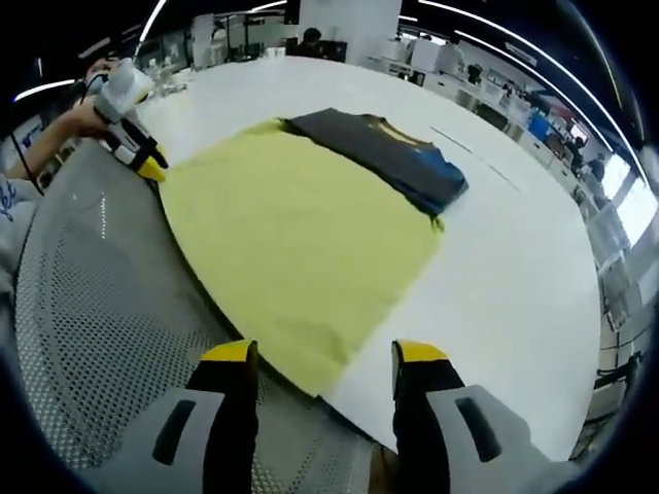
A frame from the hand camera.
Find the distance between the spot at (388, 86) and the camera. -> Approx. 66.8 cm.
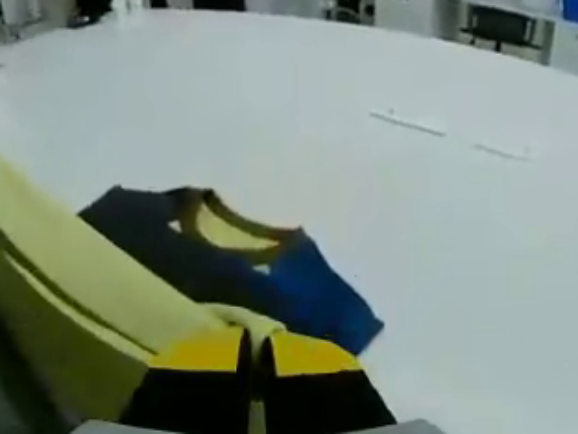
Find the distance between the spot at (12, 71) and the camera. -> Approx. 93.4 cm.
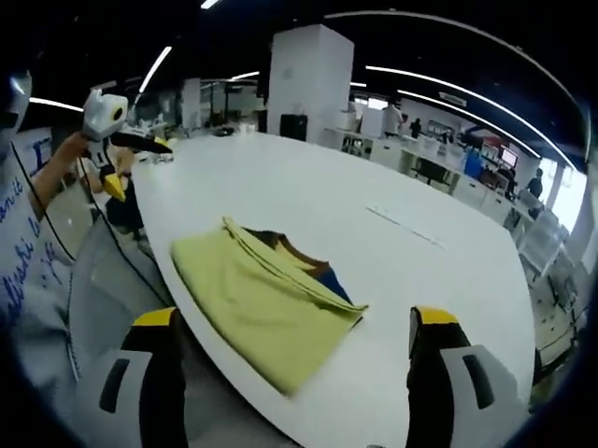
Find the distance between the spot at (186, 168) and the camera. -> Approx. 80.9 cm.
